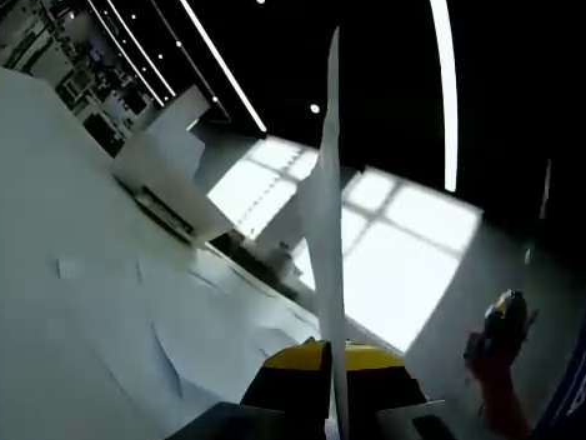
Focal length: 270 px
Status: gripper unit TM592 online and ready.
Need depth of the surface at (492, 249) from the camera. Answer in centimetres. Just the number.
217.2

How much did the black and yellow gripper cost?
Can't tell from the photo

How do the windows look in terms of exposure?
They are overexposed and appear as bright white panes.

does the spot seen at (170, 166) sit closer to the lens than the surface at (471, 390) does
yes

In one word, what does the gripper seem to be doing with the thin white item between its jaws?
Holding

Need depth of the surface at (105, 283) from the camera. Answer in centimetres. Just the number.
19.5

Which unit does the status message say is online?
TM592

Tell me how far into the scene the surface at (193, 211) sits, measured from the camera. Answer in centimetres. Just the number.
80.8

